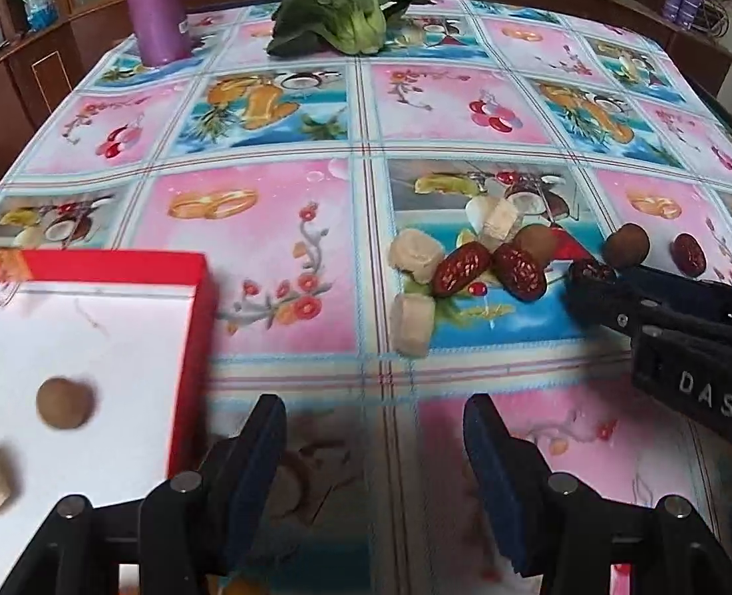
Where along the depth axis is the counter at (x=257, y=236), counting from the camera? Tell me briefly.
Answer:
The counter at (x=257, y=236) has a depth from the camera of 19.9 cm.
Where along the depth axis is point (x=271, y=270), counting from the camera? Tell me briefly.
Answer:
Point (x=271, y=270) has a depth from the camera of 18.7 cm.
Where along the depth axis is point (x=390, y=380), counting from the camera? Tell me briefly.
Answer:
Point (x=390, y=380) has a depth from the camera of 15.7 cm.
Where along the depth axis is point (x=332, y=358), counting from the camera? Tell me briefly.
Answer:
Point (x=332, y=358) has a depth from the camera of 16.3 cm.
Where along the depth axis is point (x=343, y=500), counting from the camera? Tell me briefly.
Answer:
Point (x=343, y=500) has a depth from the camera of 13.0 cm.
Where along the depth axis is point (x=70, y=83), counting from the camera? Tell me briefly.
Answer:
Point (x=70, y=83) has a depth from the camera of 93.9 cm.
